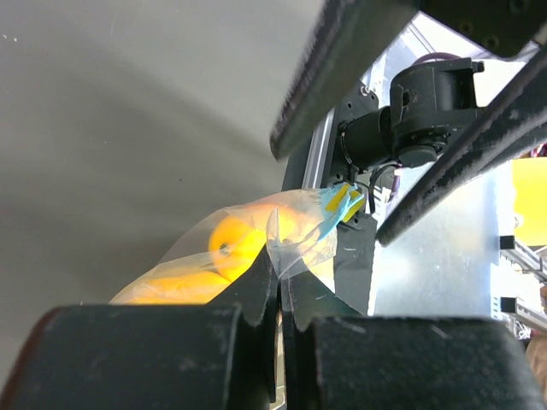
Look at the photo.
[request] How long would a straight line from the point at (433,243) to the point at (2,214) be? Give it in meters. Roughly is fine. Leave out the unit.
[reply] 0.52
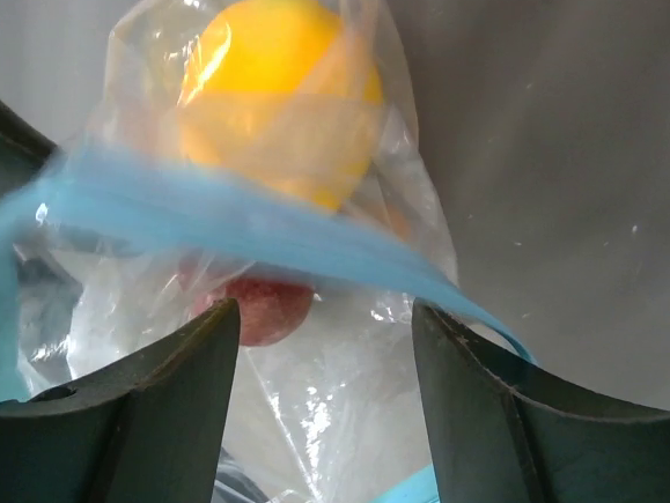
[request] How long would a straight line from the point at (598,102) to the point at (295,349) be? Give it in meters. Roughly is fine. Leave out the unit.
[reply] 0.17
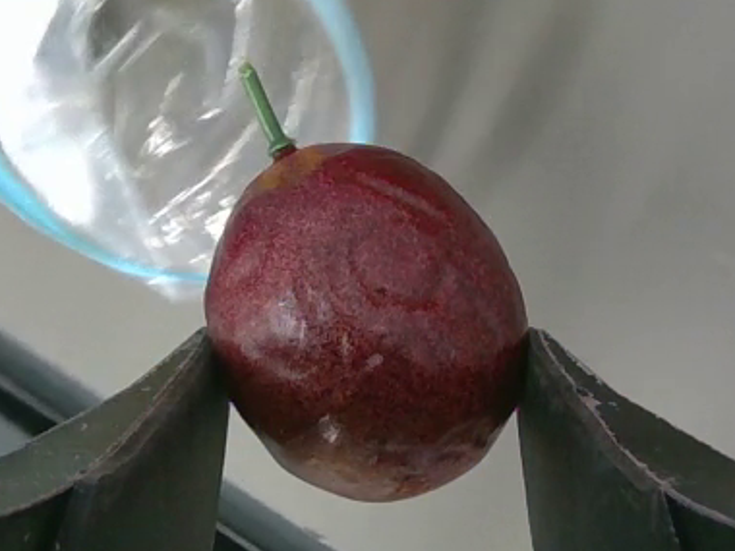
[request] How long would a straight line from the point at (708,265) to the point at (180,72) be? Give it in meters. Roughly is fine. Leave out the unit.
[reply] 0.20
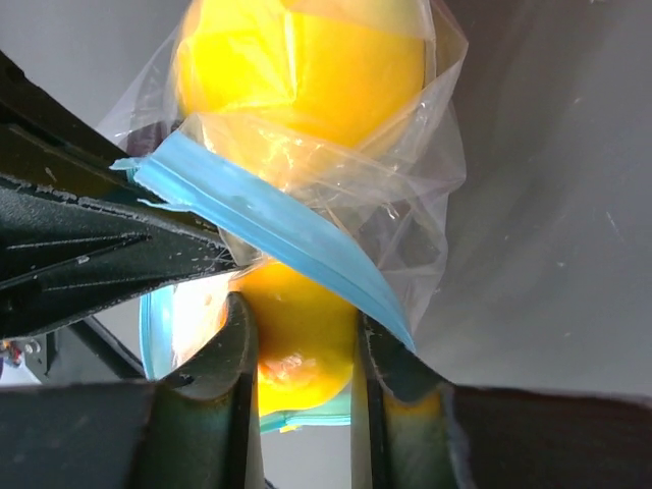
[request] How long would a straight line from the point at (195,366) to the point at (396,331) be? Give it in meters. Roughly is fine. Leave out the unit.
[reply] 0.05
